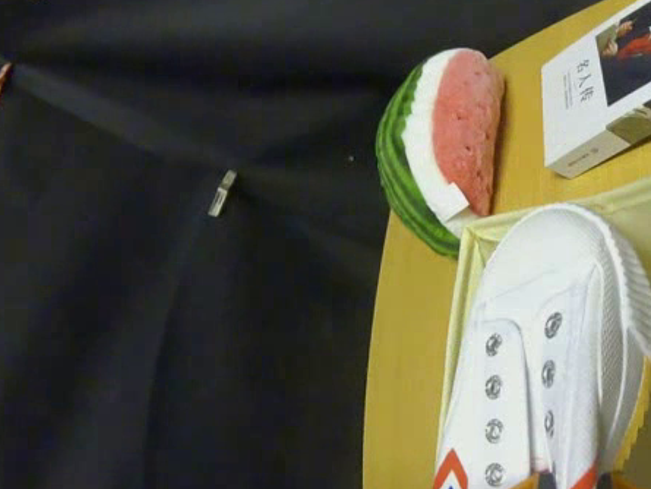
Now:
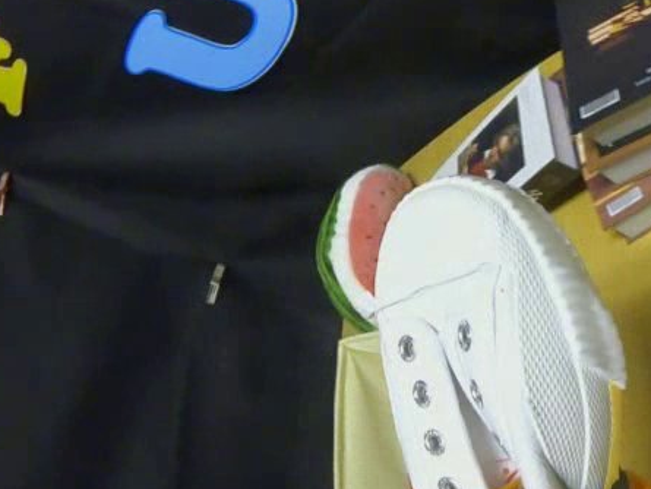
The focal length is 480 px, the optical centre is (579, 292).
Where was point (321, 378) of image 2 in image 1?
[333, 313]
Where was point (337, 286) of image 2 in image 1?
[405, 173]
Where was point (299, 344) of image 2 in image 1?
[307, 269]
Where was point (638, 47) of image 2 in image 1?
out of view
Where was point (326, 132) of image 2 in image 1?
[394, 19]
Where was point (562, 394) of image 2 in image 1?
moved
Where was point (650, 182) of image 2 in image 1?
out of view
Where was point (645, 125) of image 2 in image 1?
out of view
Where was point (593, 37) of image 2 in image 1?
out of view
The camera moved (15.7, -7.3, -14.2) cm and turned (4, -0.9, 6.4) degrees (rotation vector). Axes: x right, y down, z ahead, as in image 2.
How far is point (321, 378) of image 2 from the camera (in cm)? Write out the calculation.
In image 1: (333, 313)
Lens distortion: too large to triangulate
Depth by eye ≈ 112.7 cm
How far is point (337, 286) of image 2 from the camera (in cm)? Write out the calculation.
In image 1: (405, 173)
Lens distortion: too large to triangulate
Depth by eye ≈ 62.4 cm
